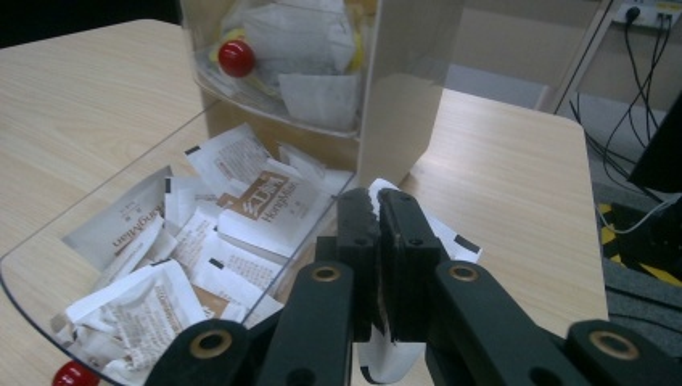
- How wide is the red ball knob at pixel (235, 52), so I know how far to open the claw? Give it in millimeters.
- 16 mm.
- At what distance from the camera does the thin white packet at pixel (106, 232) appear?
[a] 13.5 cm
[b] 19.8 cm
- b
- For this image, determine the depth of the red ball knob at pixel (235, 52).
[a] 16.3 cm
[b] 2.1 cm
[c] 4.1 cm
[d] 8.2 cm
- a
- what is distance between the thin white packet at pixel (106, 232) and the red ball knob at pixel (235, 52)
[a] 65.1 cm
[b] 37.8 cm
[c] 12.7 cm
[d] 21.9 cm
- c
